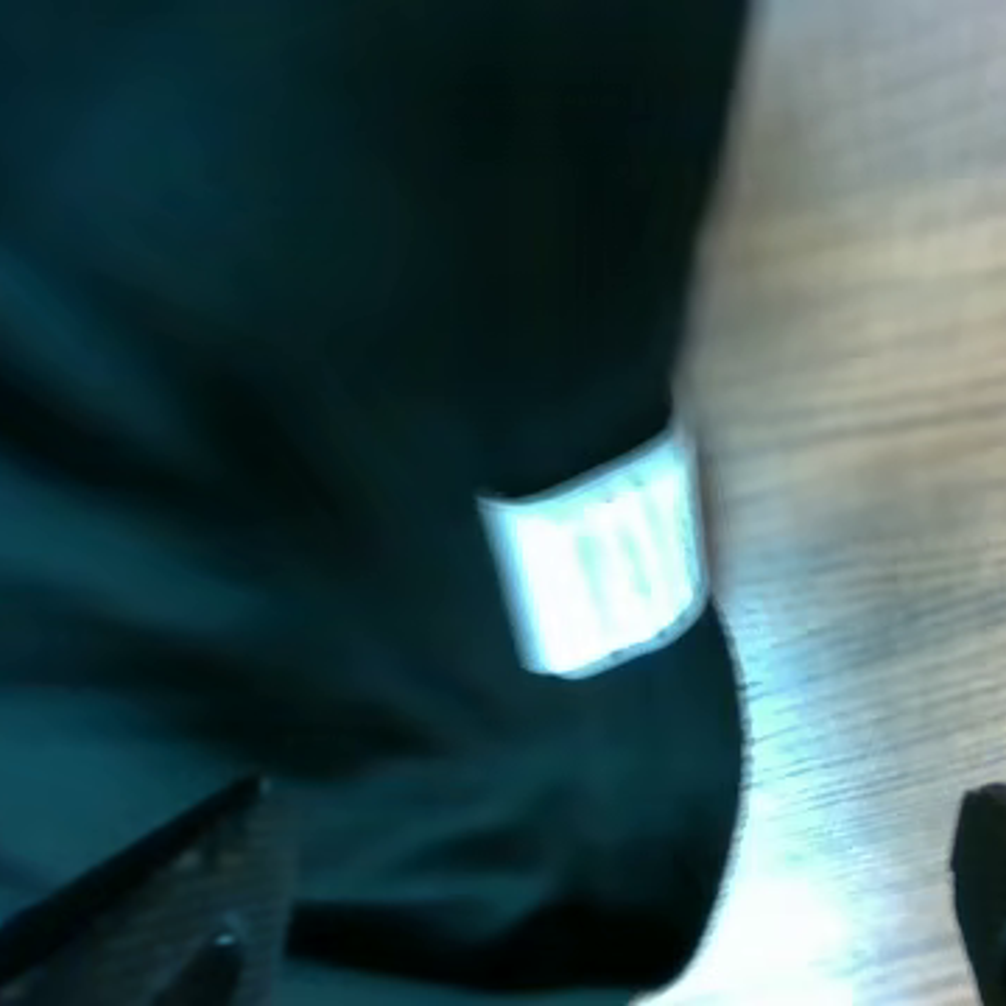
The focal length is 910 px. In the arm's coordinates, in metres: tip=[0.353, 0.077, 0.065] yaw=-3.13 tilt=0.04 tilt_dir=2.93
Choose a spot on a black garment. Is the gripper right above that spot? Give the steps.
Black garment: at (216, 266)
Going straight down, the gripper lands at: (607, 541)
Error right in the picture ≈ -0.057 m
Error up in the picture ≈ 0.046 m
Picture right, in the arm's axes = (cos(yaw), sin(yaw)) = (cos(-3.13), sin(-3.13)) = (-1.000, -0.012)
Picture up, in the arm's axes = (-sin(yaw), cos(yaw)) = (0.012, -1.000)
Move = error right × picture right + error up × picture up = -0.057 × (-1.000, -0.012) + 0.046 × (0.012, -1.000) = (0.058, -0.045) m
Target = tip + move = (0.353, 0.077) + (0.058, -0.045) = (0.411, 0.032) m
Length of the move = √(0.058² + (-0.045)²) = 0.073 m
Lined up (within 0.02 m)? 0.073 ≥ 0.02, so no
